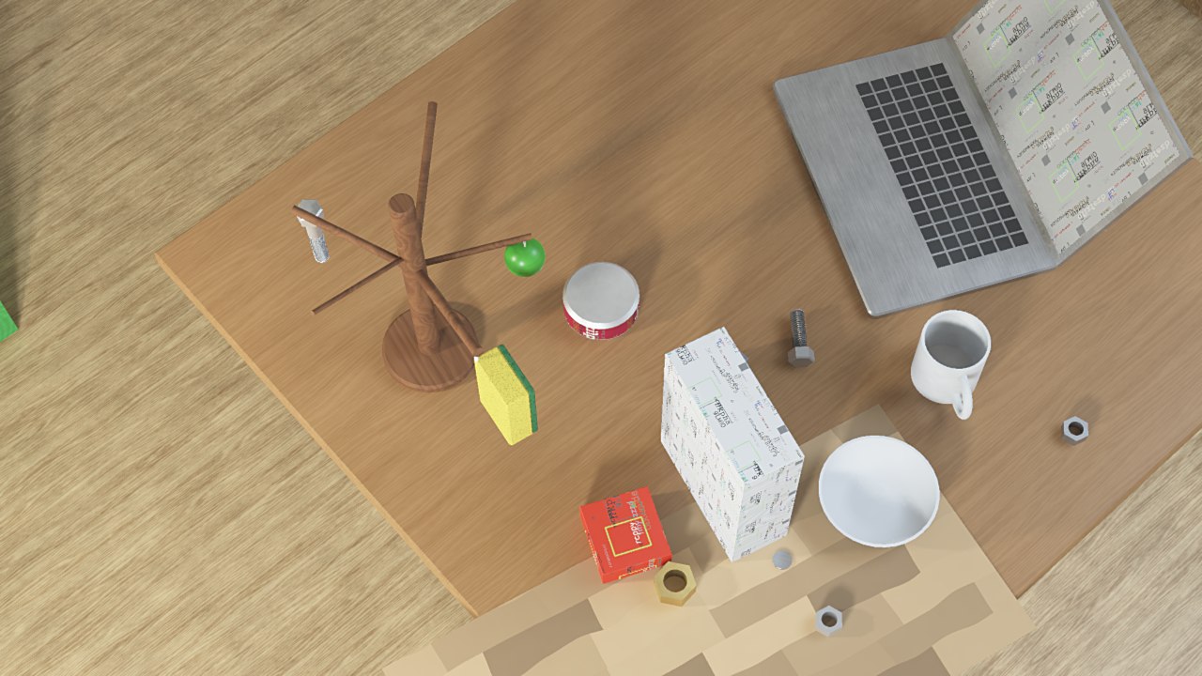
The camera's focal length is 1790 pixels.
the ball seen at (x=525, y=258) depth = 1.84 m
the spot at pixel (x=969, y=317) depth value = 1.92 m
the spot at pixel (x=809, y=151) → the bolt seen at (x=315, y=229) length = 0.60 m
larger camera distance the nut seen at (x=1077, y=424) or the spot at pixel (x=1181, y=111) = the spot at pixel (x=1181, y=111)
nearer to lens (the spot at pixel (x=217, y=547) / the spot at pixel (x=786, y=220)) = the spot at pixel (x=786, y=220)
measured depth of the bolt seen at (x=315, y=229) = 1.86 m
